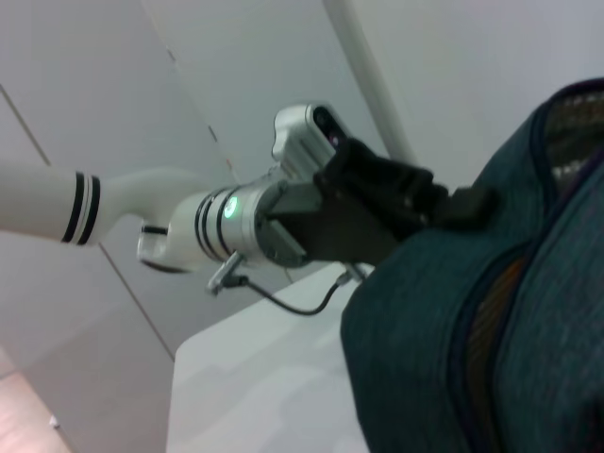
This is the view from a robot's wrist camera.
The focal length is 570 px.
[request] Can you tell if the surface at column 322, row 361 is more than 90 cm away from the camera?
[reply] No.
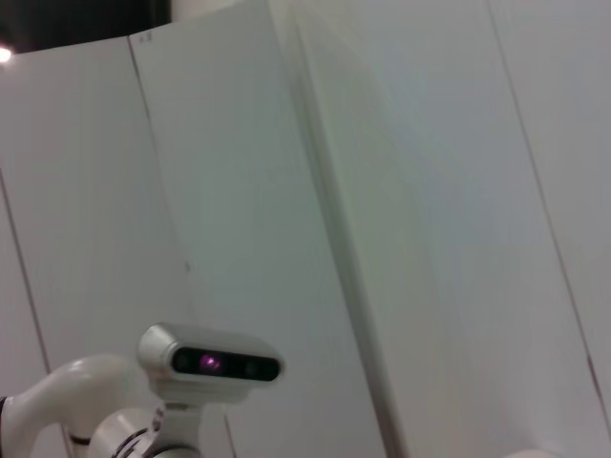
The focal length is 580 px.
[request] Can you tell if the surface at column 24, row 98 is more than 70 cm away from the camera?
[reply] Yes.
